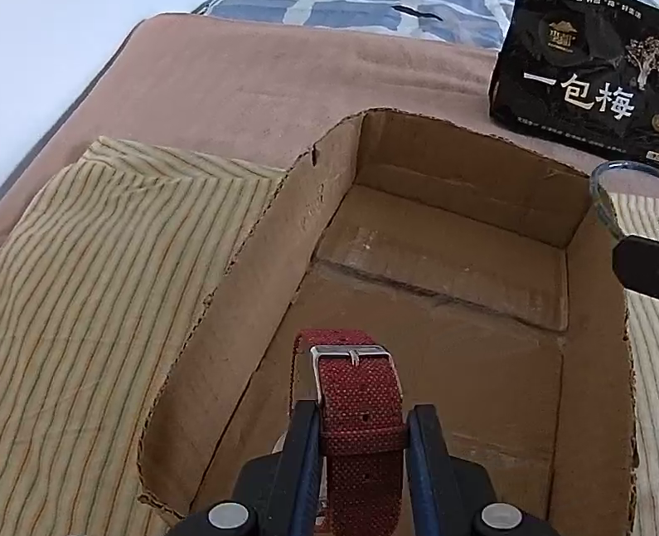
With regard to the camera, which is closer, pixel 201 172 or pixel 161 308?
pixel 161 308

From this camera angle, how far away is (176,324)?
0.264 meters

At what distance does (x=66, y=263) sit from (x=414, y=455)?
26.3 cm

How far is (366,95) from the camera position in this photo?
45.7 cm

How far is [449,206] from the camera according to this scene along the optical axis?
334 mm

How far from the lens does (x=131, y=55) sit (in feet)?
1.575

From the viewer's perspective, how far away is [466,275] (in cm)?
29.5

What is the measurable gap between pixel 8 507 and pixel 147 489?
4.28 inches

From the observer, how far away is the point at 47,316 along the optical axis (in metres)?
0.261

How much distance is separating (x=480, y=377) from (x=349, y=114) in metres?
0.269

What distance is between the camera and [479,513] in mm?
76

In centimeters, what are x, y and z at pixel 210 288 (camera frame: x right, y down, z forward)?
(-6.7, 1.1, 28.1)

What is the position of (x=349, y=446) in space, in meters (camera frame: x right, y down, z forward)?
(0.004, 0.040, 0.110)

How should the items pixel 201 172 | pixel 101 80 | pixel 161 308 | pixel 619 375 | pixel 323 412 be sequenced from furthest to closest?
pixel 101 80, pixel 201 172, pixel 161 308, pixel 619 375, pixel 323 412

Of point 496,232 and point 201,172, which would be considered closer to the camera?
point 496,232

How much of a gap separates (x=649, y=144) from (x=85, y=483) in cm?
50.3

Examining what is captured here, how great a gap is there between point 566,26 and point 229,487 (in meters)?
0.428

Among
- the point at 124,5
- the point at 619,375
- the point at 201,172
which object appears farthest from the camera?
the point at 124,5

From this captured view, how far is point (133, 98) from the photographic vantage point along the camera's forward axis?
0.428 meters

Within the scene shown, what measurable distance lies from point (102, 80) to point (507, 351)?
1.435 feet

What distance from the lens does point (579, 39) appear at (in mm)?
377

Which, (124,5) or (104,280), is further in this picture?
(124,5)

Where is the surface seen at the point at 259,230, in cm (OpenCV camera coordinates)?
(-3.2, -1.7, 23.2)
